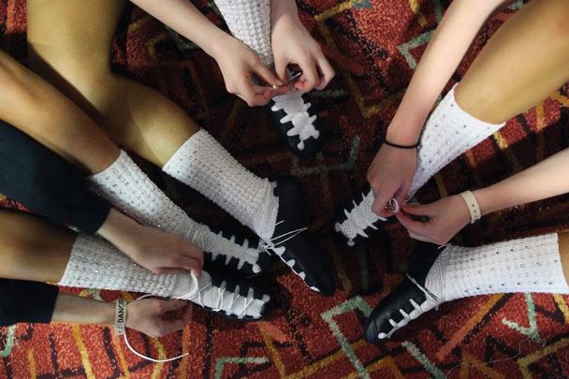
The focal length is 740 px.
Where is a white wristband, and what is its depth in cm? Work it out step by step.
Location: (120, 317)
Endpoints: (119, 335), (121, 298)
Size in the image = √((121 − 119)² + (335 − 298)²) = 37 px
Physical size ≈ 6.2 cm
Depth = focal length × physical size ÷ size in the image = 740 × 6.2 ÷ 37 = 124.0 cm
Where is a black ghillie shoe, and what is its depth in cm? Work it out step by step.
Location: (299, 239)
Endpoints: (277, 180), (324, 295)
Size in the image = √((324 − 277)² + (295 − 180)²) = 124 px
Physical size ≈ 21.6 cm
Depth = focal length × physical size ÷ size in the image = 740 × 21.6 ÷ 124 = 128.9 cm
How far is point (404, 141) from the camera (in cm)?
115.8
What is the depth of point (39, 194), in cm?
106.3
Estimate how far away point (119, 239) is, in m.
1.14
